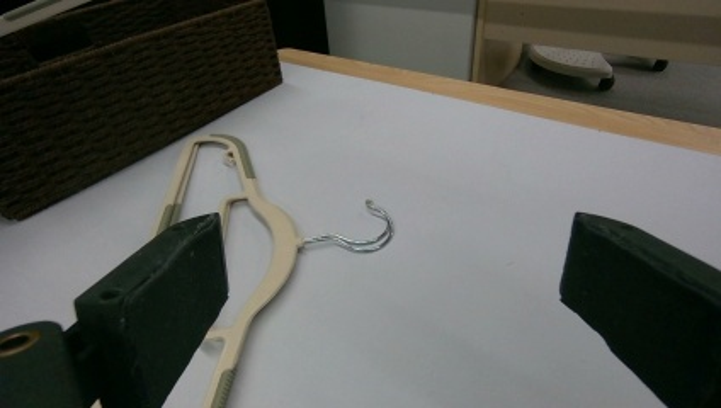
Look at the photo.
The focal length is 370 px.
farther from viewpoint the spot at pixel column 429, row 340 vs the spot at pixel column 29, row 243 - The spot at pixel column 29, row 243
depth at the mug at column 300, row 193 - Not visible
depth of the spot at pixel column 657, row 80 - 166.2 centimeters
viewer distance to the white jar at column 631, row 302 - No white jar in this image
